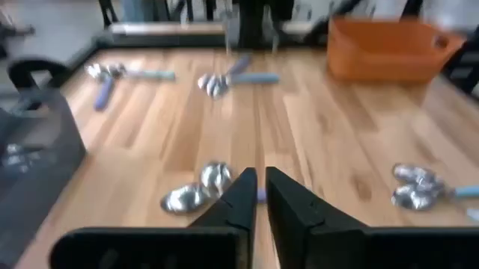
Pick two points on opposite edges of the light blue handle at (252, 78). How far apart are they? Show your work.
True size: about 9.3 cm
Endpoints: (230, 79), (278, 78)
Apparent size = sqrt((278 - 230)^2 + (79 - 78)^2) = 48 px
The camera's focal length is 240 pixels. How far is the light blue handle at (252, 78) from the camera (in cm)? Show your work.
Distance from the camera = focal length * true size / apparent size = 240 * 9.3 / 48 = 46.5 cm
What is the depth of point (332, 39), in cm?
44.8
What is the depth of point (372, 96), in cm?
42.3
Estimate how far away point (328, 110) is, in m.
0.390
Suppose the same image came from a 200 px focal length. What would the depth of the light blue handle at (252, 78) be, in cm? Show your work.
Distance from the camera = focal length * true size / apparent size = 200 * 9.3 / 48 = 38.8 cm
